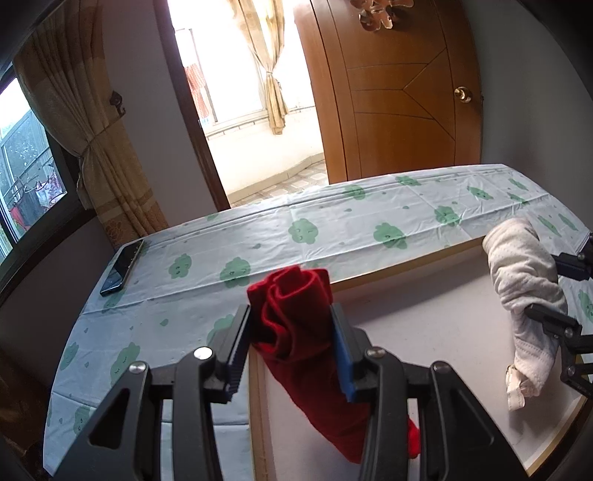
which is nearer, point 194,346 or point 267,326 point 267,326
What distance is point 279,352 from the camera at? 96 mm
In terms of depth, which comes first from the camera: point 260,278 or point 465,374? point 465,374
Distance from point 267,326 to point 194,346? 154 mm
Looking from the camera, how much further away is point 354,116 than point 362,423? 878 mm
Judging from the image, how far is point 279,352 from point 260,278? 177 mm
What's the length of the vector from point 465,374 to point 362,423? 113 mm
